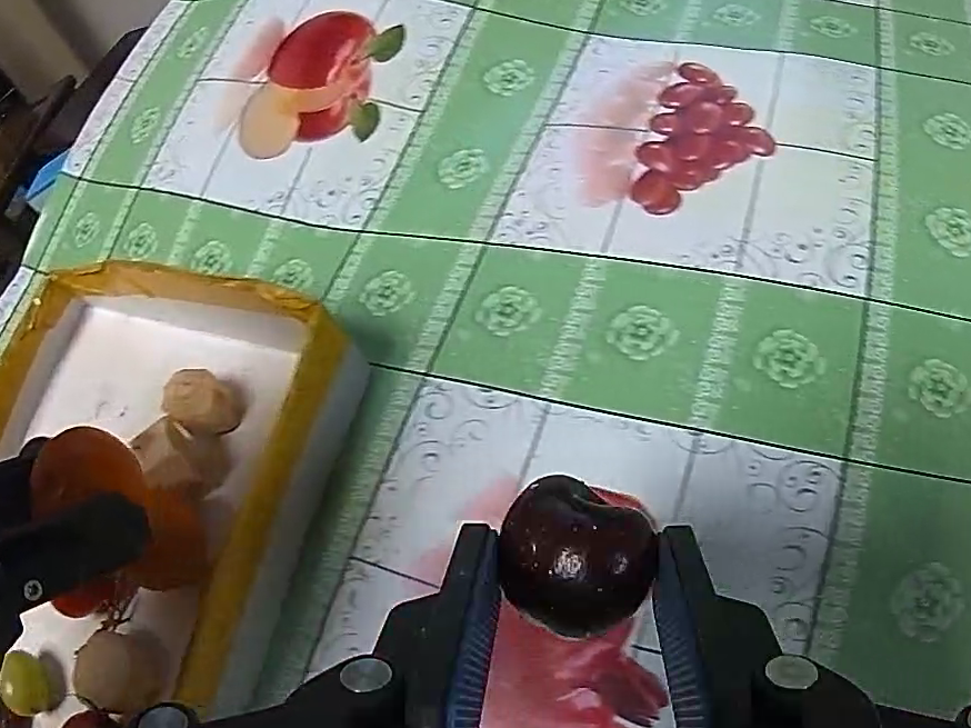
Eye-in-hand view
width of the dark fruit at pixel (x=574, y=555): 28 millimetres
